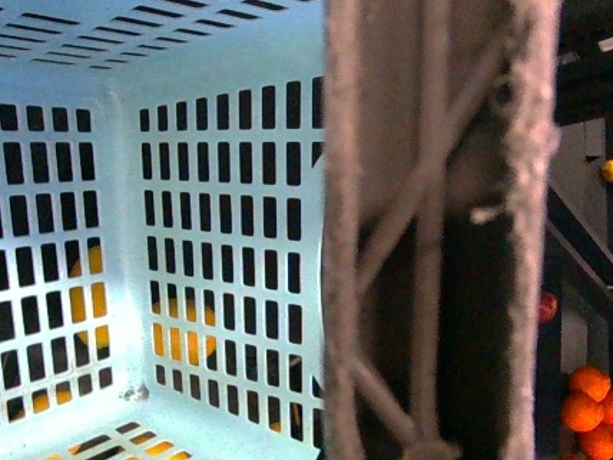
The actual distance between the point at [182, 407] and the point at [78, 274] is close to 101 mm.
The actual distance between the point at [6, 176] and the point at [179, 251] is close to 96 mm.
The actual distance between the point at [63, 333] and the point at [115, 121] is close to 125 mm.
The depth of the point at [6, 176] is 297 mm.
The point at [63, 333] appears at a camera distance of 330 mm.
Measured from the camera, the point at [115, 121] is 336 mm away.
